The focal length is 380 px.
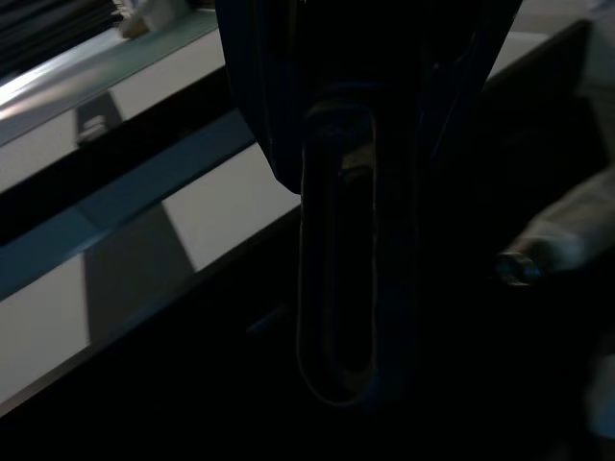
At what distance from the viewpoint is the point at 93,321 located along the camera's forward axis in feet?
2.104

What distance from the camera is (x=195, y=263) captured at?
65.4cm

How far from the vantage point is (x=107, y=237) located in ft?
2.651

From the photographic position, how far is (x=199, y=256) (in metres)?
0.662
